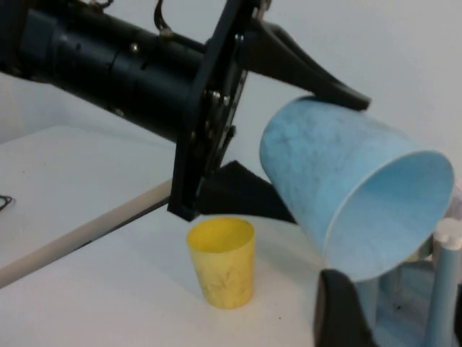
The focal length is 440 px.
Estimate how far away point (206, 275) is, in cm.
48.8
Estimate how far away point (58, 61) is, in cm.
26.0
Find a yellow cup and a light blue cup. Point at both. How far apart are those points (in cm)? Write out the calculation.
Yellow cup: pixel (220, 242), depth ≈ 52.8 cm
Light blue cup: pixel (345, 171), depth ≈ 19.6 cm
Difference across the image ≈ 9.9 cm
Depth difference = 52.8 - 19.6 = 33.2 cm
Straight-line distance = √(difference across the image² + depth difference²) = √(9.9² + 33.2²) = 34.6 cm
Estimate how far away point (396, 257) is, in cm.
22.2
